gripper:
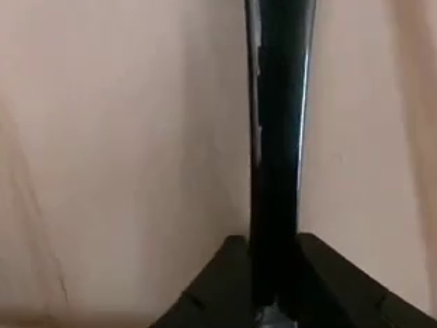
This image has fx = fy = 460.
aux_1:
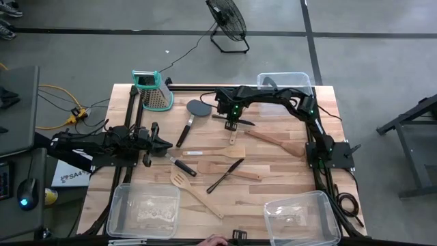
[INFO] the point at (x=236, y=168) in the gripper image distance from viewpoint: 11.2 cm.
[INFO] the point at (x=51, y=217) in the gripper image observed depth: 11.7 cm.
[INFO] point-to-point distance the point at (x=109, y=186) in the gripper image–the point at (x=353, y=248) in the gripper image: 6.3 cm.
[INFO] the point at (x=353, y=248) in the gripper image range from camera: 11.4 cm.
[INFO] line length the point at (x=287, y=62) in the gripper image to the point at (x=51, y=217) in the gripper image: 7.0 cm.
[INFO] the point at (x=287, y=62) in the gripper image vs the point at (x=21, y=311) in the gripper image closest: The point at (x=287, y=62) in the gripper image.
